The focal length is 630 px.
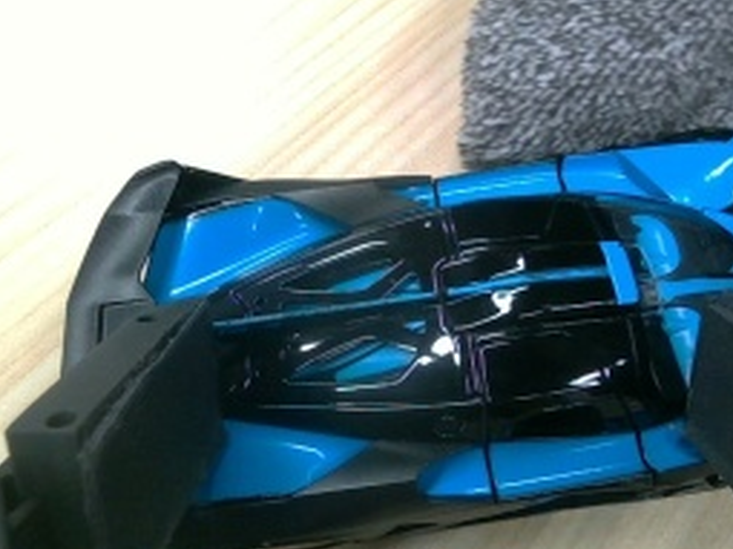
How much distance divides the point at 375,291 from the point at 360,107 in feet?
0.273

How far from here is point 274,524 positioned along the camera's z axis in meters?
0.084

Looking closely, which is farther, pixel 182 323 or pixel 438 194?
pixel 438 194

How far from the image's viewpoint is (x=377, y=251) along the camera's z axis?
9.9 cm

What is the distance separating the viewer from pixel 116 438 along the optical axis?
0.064 m

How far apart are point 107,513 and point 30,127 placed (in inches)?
5.37

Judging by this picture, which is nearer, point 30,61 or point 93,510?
point 93,510

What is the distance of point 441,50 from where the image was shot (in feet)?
0.566

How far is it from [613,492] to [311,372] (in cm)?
4.9

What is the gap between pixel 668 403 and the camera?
8.9 centimetres

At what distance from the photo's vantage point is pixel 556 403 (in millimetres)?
87

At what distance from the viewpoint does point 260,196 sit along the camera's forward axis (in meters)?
0.104

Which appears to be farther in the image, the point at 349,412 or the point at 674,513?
the point at 674,513

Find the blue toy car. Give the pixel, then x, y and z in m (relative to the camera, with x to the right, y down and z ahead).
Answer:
[475, 323], at (0.016, 0.007, 0.090)

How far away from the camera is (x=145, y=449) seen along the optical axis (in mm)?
70

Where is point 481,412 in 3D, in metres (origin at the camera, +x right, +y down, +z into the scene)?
(0.016, 0.020, 0.087)

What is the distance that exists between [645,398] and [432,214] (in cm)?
4.3

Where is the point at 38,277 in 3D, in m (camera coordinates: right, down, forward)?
(-0.075, 0.001, 0.146)
